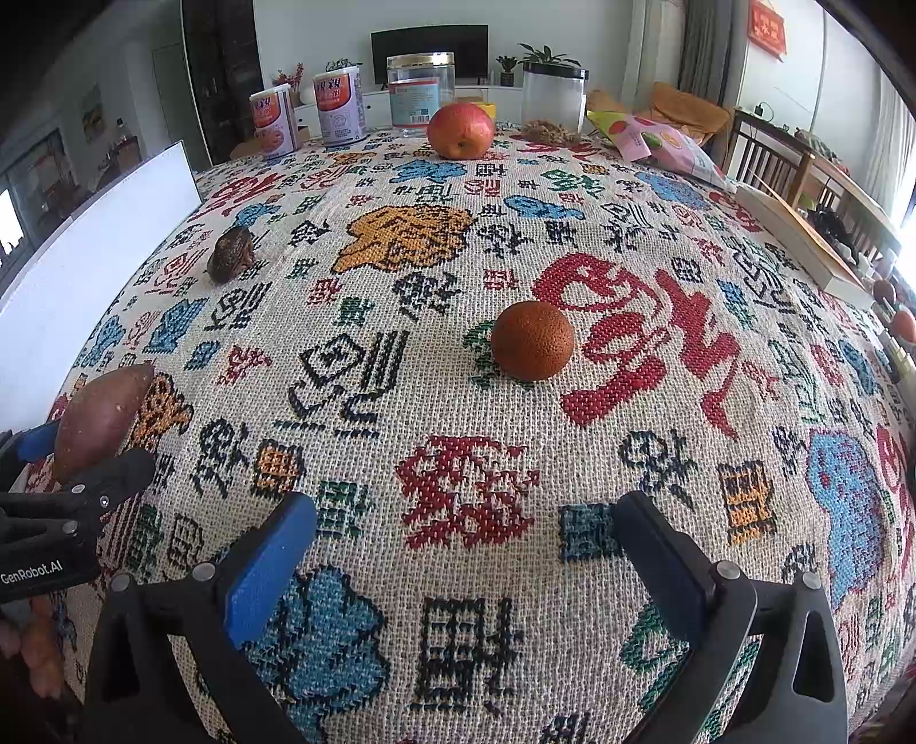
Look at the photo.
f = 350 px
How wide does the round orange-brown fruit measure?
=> My estimate is 32 millimetres.
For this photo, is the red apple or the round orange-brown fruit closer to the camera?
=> The round orange-brown fruit, I think.
